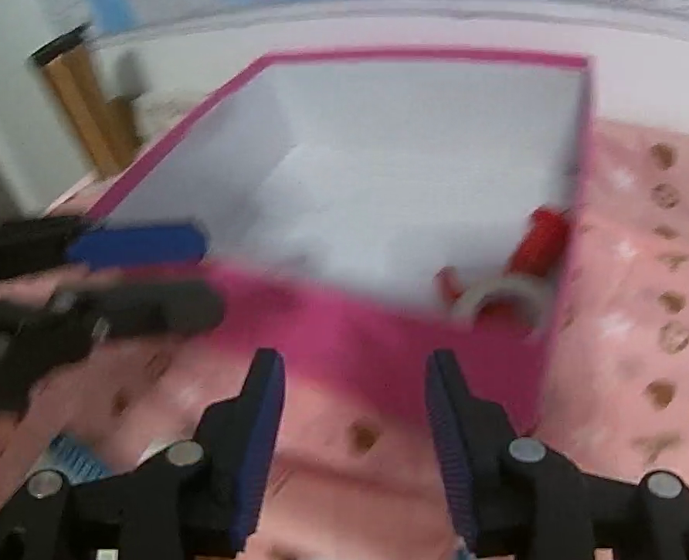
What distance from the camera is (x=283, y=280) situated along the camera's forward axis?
20.1 centimetres

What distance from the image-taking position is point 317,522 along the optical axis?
0.20 m

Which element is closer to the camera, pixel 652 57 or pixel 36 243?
pixel 36 243

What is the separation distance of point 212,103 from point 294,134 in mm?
117

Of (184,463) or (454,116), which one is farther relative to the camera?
(454,116)

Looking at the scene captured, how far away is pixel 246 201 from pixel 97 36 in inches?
17.19

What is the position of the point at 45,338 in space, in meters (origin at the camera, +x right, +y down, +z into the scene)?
(-0.077, 0.017, 0.105)

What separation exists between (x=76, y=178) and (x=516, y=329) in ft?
3.66

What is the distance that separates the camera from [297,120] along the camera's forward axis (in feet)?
1.48

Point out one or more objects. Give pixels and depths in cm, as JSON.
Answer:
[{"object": "gold cylinder", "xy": [71, 92], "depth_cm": 46.8}]

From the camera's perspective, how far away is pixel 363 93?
1.277 ft

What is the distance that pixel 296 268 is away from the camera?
35.6 centimetres

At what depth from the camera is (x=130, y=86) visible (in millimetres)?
621

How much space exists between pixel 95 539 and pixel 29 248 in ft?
0.47

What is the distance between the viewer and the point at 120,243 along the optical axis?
0.589 ft

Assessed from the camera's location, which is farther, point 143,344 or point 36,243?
point 143,344

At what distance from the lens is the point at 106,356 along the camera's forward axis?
33.5 centimetres

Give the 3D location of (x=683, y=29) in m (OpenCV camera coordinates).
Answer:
(0.242, -0.173, 0.239)
